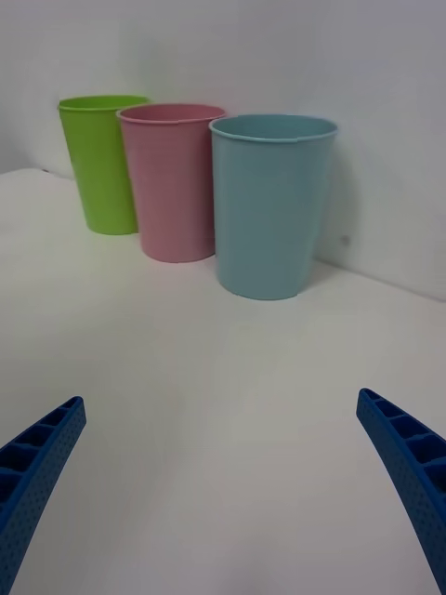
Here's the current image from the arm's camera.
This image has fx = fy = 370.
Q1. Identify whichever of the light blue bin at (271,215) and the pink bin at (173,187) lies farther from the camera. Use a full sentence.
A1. In this photo, of the light blue bin at (271,215) and the pink bin at (173,187), the more distant one is the pink bin.

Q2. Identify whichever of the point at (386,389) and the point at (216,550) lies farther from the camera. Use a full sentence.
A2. In this photo, of the point at (386,389) and the point at (216,550), the more distant one is the point at (386,389).

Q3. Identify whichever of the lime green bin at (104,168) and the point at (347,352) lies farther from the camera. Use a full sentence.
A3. In this photo, of the lime green bin at (104,168) and the point at (347,352), the more distant one is the lime green bin at (104,168).

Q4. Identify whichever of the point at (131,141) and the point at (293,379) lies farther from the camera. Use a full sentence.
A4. In this photo, of the point at (131,141) and the point at (293,379), the more distant one is the point at (131,141).

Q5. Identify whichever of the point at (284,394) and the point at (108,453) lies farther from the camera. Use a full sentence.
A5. In this photo, of the point at (284,394) and the point at (108,453), the more distant one is the point at (284,394).

